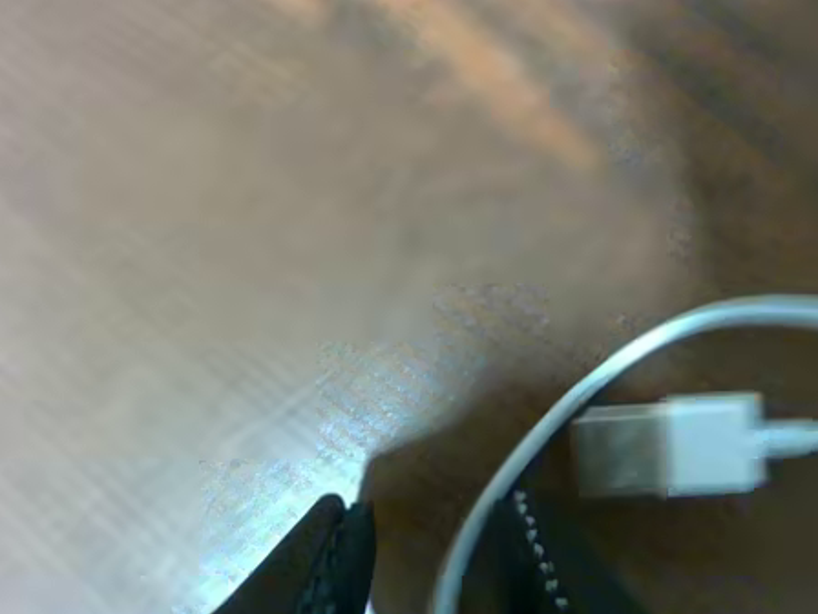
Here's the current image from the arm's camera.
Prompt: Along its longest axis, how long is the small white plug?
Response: 2.8 cm

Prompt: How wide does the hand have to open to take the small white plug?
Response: 1.5 cm

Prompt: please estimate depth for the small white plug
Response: 9.3 cm

